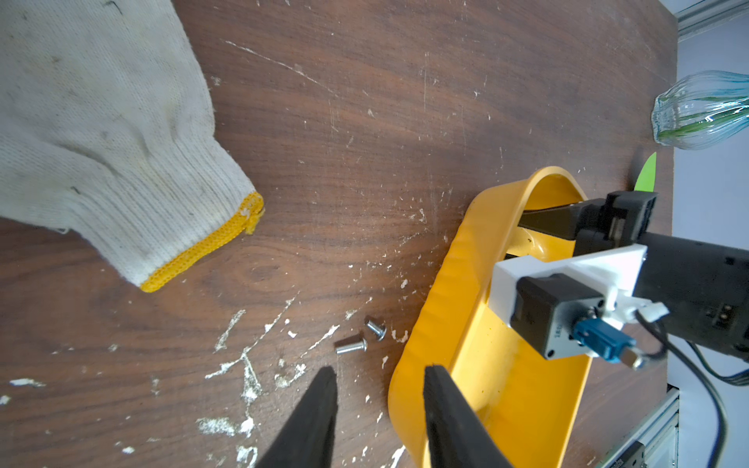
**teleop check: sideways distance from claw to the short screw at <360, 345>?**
Should be 12 mm to the left.

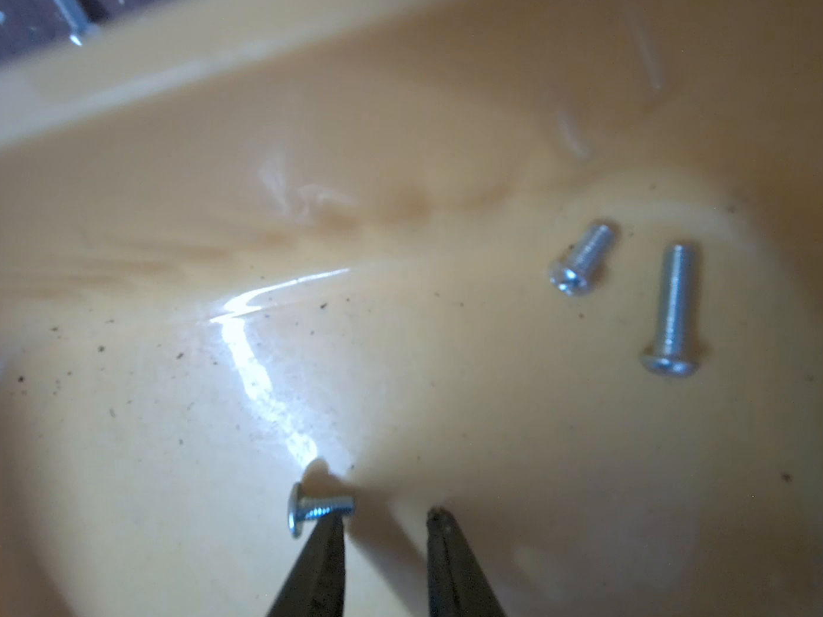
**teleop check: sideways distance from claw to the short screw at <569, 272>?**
Should be 39 mm to the right.

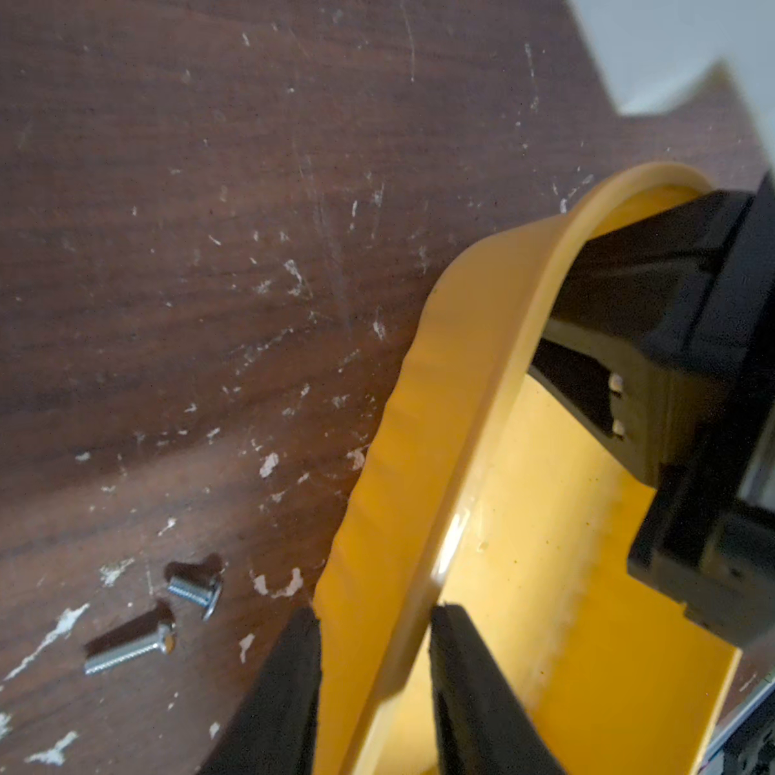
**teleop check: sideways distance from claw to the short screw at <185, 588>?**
Should be 55 mm to the left.

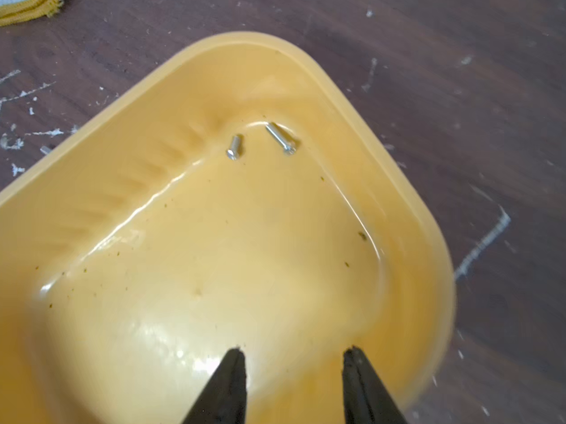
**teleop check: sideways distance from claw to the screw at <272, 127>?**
Should be 12 mm to the left.

